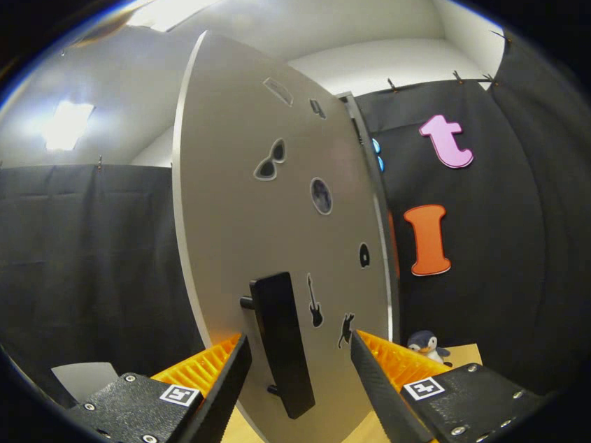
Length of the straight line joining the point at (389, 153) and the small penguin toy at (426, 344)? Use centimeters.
about 78 cm
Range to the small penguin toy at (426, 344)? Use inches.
about 18 in
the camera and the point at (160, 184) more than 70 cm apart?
yep
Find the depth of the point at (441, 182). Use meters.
about 0.71 m
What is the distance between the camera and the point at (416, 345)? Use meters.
about 0.48 m
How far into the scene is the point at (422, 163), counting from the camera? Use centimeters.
about 75 cm
